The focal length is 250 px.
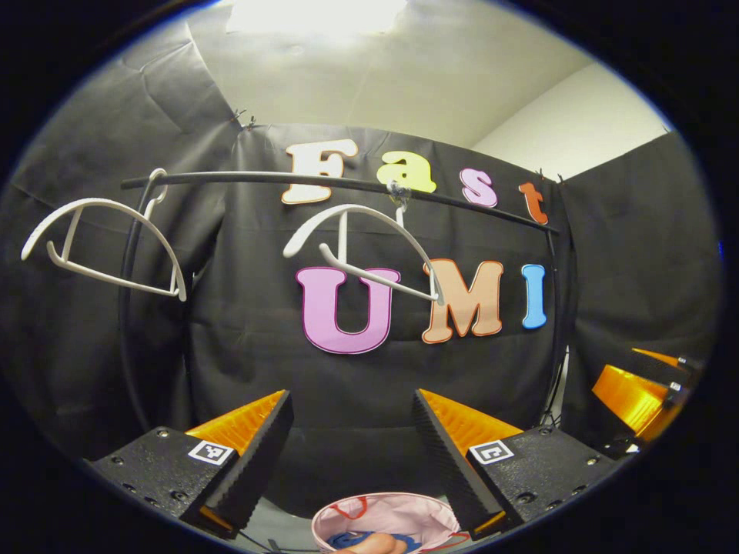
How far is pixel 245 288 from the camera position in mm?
638

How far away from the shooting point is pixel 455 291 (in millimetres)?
731

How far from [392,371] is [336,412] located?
216 mm

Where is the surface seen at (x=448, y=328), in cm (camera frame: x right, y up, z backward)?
(24.2, -17.5, -70.9)

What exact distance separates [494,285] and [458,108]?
5.925 feet

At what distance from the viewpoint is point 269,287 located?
25.80 inches

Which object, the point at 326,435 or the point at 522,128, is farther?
the point at 522,128

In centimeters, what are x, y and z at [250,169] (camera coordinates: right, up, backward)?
(-41.9, 44.3, -73.2)

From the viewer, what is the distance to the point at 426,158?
0.880 m

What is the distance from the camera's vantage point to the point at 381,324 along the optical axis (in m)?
0.685

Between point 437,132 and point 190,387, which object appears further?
point 437,132

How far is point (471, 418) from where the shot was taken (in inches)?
4.01

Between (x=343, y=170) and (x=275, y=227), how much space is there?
335 millimetres

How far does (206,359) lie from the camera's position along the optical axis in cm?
54.5

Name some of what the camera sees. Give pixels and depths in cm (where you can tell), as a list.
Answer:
- rail [339, 182]: 31.3 cm
- laundry hamper [393, 516]
- clothes [358, 537]

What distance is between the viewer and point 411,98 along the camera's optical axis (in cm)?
141.8

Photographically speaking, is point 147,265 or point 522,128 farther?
point 522,128

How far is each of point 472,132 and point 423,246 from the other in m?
1.933
